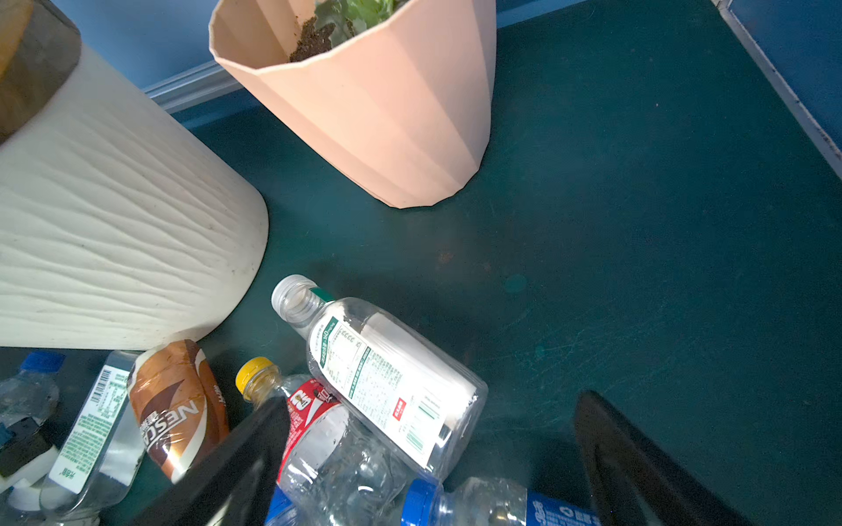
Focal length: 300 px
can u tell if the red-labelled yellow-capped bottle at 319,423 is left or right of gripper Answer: Left!
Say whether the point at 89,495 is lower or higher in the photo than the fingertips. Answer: In the photo, the point at 89,495 appears lower than the fingertips.
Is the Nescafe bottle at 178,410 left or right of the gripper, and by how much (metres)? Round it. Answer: I'd say 0.20 metres to the left.
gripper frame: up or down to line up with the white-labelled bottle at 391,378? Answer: In the tool frame, pointing straight at the white-labelled bottle at 391,378 requires the gripper to move down.
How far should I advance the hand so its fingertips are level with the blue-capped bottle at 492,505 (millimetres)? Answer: Approximately 23 millimetres.
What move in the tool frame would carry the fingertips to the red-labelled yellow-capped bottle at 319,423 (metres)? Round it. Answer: It's 0.07 metres to the left, 0.11 metres down and 0.07 metres forward in the gripper's frame.
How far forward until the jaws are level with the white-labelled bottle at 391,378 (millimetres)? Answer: Approximately 73 millimetres.
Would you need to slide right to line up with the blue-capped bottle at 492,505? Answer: Yes
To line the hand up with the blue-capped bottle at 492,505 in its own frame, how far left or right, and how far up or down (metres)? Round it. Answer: The in-plane displacement from the gripper axis to the blue-capped bottle at 492,505 amounts to 0.04 metres to the right and 0.11 metres down.
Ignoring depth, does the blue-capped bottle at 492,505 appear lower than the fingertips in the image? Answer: Yes.
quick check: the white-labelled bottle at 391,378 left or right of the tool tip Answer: For the white-labelled bottle at 391,378, it's left.
